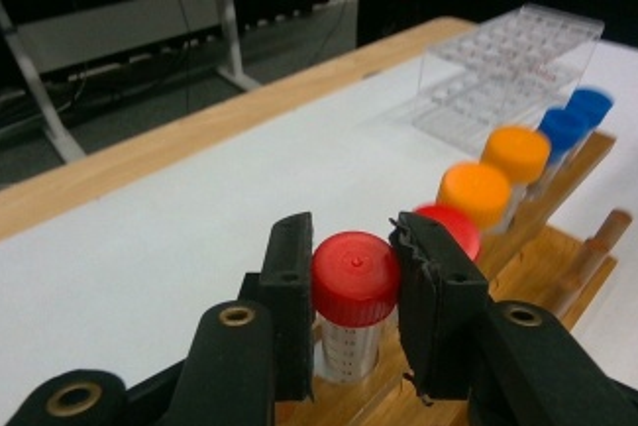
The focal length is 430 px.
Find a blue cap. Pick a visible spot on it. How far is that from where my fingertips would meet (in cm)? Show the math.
Where the fingertips would meet: pixel (350, 264), depth ≈ 11.4 cm
Blue cap: pixel (589, 103), depth ≈ 17.6 cm
Ahead = object depth - fingertip depth = 17.6 - 11.4 = 6.2 cm
Right of the fingertips ≈ 10.5 cm
Down from the fingertips ≈ -6.3 cm
Total distance = sqrt(ahead^2 + right^2 + down^2) = sqrt(6.2^2 + 10.5^2 + (-6.3)^2) = 13.7 cm
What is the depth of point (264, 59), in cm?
206.0
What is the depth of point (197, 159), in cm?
36.4
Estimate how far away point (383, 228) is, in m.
0.301
